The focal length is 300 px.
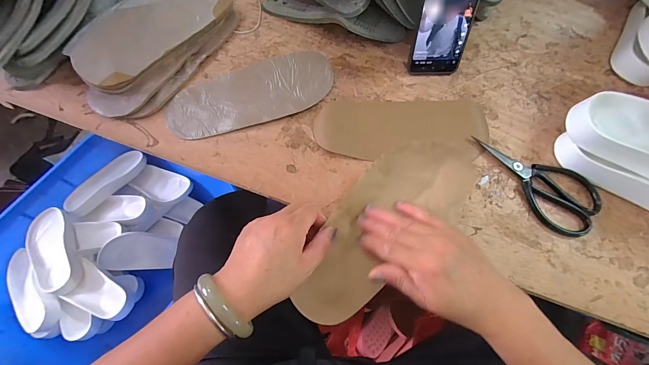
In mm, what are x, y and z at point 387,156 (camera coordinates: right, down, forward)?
(72, -30, 347)

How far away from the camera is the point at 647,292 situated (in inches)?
13.78

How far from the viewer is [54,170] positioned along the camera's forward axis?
2.667ft

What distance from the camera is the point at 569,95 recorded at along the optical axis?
1.507ft

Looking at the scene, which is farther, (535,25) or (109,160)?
(109,160)

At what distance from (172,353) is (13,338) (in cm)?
76.7

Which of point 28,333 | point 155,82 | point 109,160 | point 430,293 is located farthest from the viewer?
point 109,160

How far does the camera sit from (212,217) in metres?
0.569

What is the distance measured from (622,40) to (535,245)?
401 mm

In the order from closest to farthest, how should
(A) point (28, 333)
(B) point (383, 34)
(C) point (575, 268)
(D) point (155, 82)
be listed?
(C) point (575, 268) < (D) point (155, 82) < (B) point (383, 34) < (A) point (28, 333)

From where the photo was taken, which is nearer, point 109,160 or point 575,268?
point 575,268

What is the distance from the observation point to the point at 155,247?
0.787m

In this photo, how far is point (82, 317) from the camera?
2.336ft

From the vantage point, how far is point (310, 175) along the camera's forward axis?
39.4cm

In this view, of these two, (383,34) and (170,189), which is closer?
(383,34)

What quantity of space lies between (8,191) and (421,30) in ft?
3.900

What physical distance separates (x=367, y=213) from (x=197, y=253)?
1.190 ft

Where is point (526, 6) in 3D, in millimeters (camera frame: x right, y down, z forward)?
(360, -313, 534)

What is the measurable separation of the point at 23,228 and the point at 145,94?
0.682m

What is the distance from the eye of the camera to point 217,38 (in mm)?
479

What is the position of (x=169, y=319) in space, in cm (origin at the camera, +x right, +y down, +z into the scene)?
(-13.1, 11.7, 25.5)

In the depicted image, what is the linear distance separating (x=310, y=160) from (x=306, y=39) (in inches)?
8.79

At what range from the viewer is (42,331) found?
69.1 centimetres
